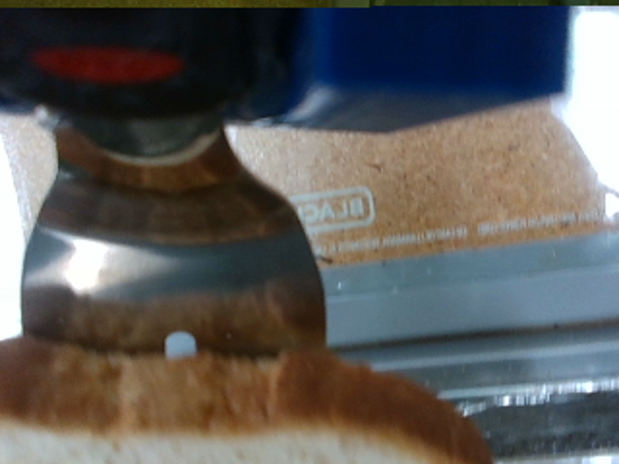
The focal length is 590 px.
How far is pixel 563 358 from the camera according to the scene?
0.151 metres

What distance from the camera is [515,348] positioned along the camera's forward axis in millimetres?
150

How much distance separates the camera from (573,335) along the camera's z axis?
15.1cm

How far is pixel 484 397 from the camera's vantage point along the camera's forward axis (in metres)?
0.152

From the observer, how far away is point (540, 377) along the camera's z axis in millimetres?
151

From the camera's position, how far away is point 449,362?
6.02 inches

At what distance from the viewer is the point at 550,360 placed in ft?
0.494
